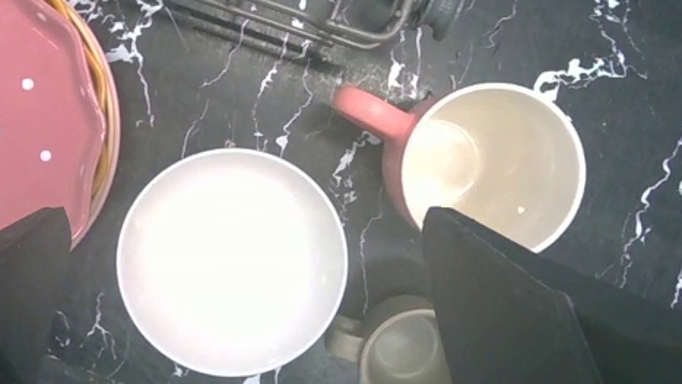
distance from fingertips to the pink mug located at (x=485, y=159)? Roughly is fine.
Looks like 26 centimetres.

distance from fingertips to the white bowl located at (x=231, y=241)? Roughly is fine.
Looks like 18 centimetres.

